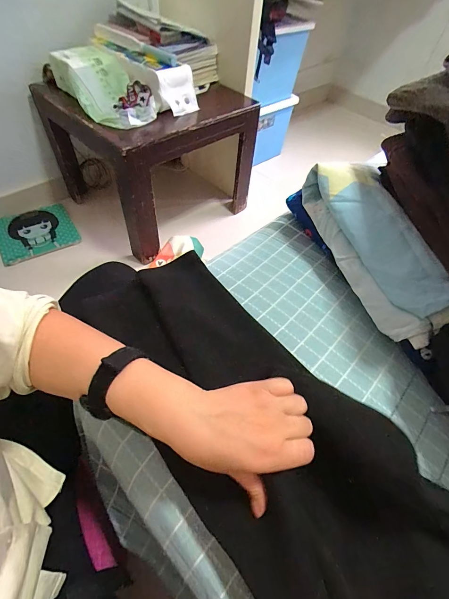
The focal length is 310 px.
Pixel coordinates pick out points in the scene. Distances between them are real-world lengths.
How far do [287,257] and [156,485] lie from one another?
41.2 cm

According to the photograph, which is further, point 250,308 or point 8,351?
point 250,308

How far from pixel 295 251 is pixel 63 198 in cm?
111.1

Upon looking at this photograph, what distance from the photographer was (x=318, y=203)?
547 millimetres

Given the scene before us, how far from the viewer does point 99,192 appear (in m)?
1.249

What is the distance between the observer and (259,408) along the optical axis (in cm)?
28.2

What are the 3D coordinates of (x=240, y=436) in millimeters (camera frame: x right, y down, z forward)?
(14, 119, 268)

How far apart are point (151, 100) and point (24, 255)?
0.703 m

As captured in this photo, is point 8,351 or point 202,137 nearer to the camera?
point 8,351

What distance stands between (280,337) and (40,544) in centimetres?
36.3

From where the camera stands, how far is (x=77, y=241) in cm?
114.8

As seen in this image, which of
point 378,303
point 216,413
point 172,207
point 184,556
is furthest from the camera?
point 172,207

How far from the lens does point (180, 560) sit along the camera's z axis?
33.0 cm

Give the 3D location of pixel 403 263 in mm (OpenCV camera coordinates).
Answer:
(250, -50, 433)

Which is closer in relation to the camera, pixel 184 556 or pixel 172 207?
pixel 184 556

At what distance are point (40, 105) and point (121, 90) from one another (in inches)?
12.84

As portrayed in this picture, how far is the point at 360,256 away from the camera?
46.9cm

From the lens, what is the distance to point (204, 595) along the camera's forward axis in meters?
0.313

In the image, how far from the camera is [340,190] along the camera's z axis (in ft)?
1.605

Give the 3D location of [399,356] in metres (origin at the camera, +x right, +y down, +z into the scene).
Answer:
(0.257, 0.083, 0.454)

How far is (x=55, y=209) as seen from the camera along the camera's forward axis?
1.196m

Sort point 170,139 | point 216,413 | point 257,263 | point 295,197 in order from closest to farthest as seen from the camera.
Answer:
point 216,413 < point 257,263 < point 295,197 < point 170,139

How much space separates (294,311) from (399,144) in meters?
0.315
